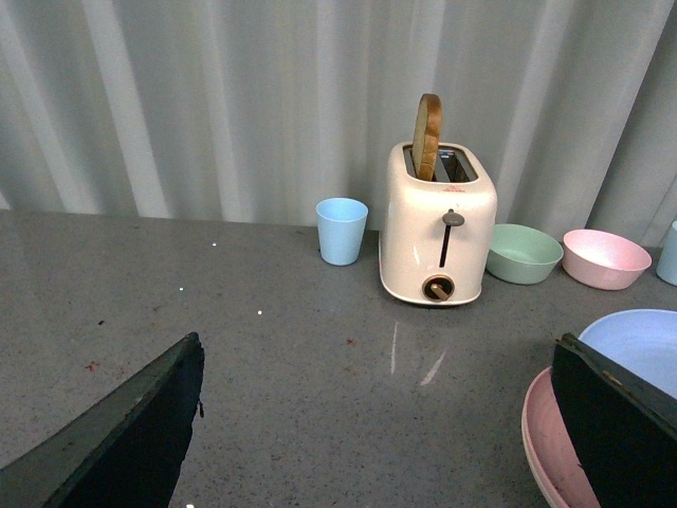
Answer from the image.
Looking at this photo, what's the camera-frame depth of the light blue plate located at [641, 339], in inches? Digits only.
16.6
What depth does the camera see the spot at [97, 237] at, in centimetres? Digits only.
68.5
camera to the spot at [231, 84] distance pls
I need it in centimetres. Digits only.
61.8
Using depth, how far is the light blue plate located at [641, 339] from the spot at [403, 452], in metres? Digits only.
0.269
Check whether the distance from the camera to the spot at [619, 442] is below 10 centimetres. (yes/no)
Yes.
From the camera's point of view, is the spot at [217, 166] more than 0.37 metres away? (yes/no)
Yes.
